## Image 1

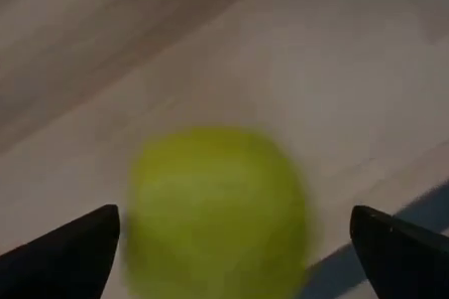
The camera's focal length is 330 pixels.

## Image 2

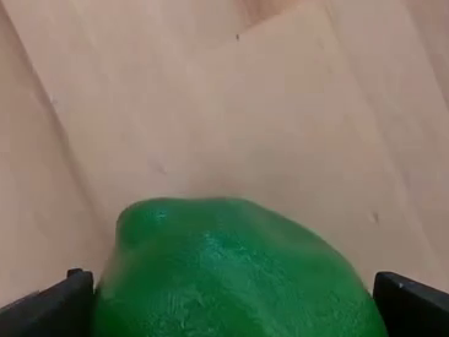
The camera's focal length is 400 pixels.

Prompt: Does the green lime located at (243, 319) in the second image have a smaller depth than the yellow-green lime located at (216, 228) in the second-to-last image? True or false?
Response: true

